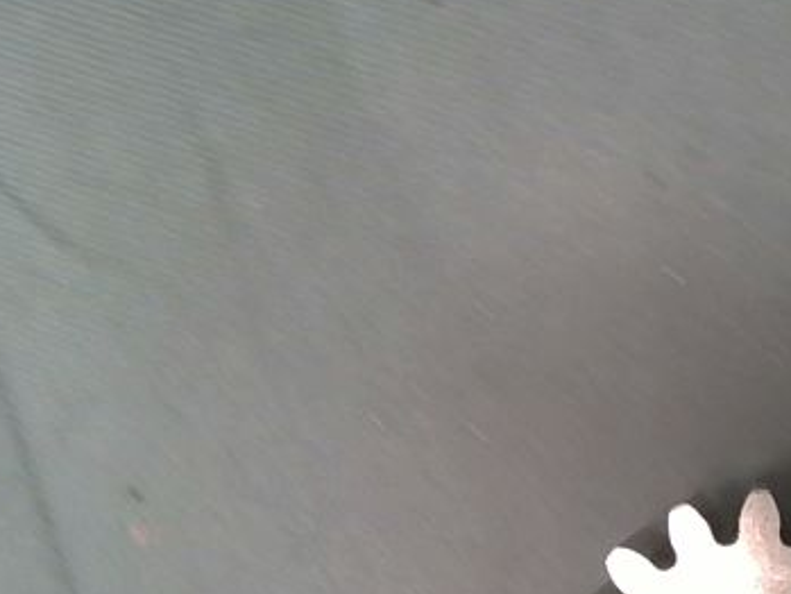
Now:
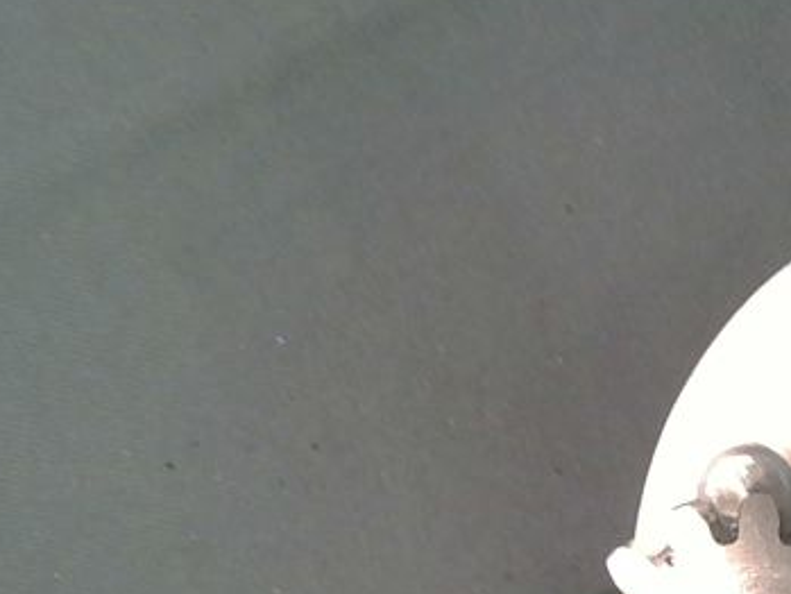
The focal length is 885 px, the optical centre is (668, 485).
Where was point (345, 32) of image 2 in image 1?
out of view
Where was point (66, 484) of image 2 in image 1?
[495, 204]
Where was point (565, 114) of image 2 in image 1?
out of view
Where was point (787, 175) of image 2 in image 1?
out of view
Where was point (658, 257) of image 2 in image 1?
out of view
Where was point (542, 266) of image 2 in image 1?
out of view
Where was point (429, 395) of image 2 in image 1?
out of view
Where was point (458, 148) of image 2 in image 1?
out of view
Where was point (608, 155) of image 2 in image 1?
out of view
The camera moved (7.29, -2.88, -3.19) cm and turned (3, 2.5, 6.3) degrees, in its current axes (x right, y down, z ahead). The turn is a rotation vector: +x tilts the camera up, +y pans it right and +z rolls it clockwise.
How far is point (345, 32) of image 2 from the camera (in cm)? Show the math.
Same point in image 1: out of view, so can't triangulate
Depth ≈ 15.0 cm
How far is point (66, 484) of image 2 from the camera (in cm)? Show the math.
Same point in image 1: (495, 204)
Lens distortion: too large to triangulate
Depth ≈ 15.3 cm
